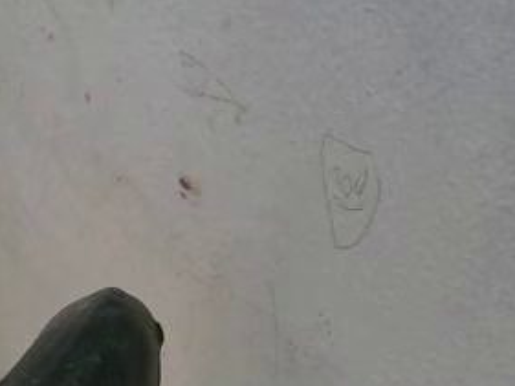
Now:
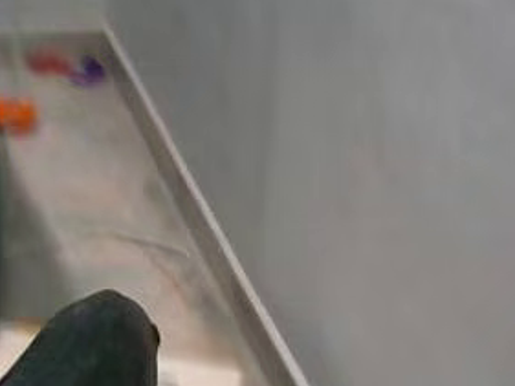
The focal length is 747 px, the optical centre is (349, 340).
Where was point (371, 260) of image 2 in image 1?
[27, 331]
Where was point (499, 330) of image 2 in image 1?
out of view
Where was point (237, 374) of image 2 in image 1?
out of view
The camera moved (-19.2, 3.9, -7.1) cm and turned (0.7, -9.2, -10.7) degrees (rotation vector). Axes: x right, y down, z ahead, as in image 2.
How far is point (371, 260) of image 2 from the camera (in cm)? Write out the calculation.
Same point in image 1: (27, 331)
Lens distortion: small
Corrected for the turn = (27, 331) rotated by (-0.7, 9.2, 10.7) degrees = (167, 295)
Shift in x = 167 − 371 = -204 px
Pixels from centre = 167 − 349 = -182 px
Depth = (focal length × move right − pixels from centre × move ahead) / shift = (747 × (-19.2) − (-182) × (-7.1)) / (-204) = (-14342.4 − 1292.2) / (-204) = -15634.6 / (-204) = 76.6 cm
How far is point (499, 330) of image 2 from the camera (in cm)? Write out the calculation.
Same point in image 1: out of view, so can't triangulate
Depth by eye ≈ 59.7 cm
